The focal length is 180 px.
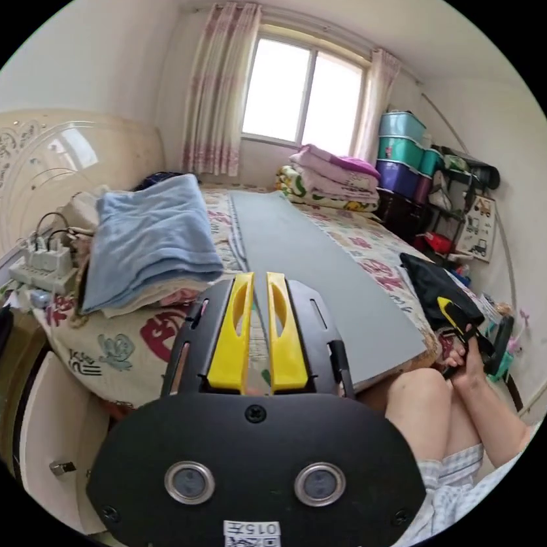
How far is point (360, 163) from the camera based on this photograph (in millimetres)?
1610

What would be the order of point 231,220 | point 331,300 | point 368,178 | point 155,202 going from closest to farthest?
point 155,202 → point 331,300 → point 231,220 → point 368,178

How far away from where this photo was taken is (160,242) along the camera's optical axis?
31.0cm

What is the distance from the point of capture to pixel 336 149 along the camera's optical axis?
232.9 cm

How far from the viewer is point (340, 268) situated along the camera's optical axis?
0.714m

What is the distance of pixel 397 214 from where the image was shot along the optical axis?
1.966 m

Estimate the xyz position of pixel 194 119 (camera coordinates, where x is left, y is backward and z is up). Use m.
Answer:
(0.864, -1.504, 1.756)

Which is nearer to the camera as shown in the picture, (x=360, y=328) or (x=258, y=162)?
(x=360, y=328)

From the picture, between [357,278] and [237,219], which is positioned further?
[237,219]

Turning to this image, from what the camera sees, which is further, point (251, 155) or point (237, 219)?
point (251, 155)

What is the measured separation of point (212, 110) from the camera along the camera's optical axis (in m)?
1.492

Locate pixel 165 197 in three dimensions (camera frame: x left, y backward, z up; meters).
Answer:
(0.286, -0.408, 0.202)

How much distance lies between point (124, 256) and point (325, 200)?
1.741 m

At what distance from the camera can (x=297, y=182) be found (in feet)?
5.153

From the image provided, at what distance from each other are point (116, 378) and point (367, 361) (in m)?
0.522

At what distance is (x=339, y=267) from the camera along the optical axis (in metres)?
0.718

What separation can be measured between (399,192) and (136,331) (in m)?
2.696

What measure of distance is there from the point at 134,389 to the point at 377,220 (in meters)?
2.340

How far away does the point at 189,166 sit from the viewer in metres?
1.795

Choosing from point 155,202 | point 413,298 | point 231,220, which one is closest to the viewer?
point 155,202

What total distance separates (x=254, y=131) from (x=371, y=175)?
1604mm

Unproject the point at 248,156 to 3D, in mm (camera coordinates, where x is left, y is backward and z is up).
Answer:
(286, -1977, 1444)

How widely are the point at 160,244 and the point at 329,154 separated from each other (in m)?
1.688
